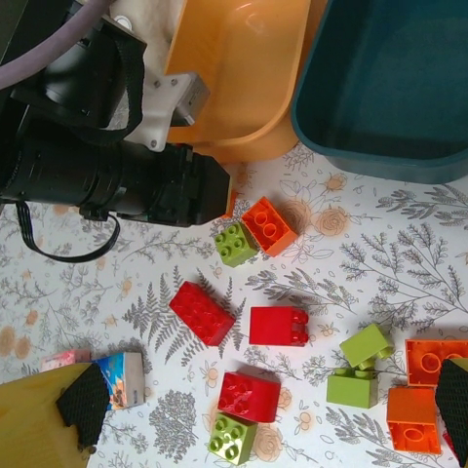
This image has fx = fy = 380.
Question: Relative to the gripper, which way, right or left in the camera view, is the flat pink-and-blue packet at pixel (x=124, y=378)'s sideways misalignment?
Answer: Left.

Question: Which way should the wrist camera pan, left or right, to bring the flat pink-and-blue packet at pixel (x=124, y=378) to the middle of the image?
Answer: Left.

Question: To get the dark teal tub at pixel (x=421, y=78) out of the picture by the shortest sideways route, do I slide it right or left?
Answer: Right.

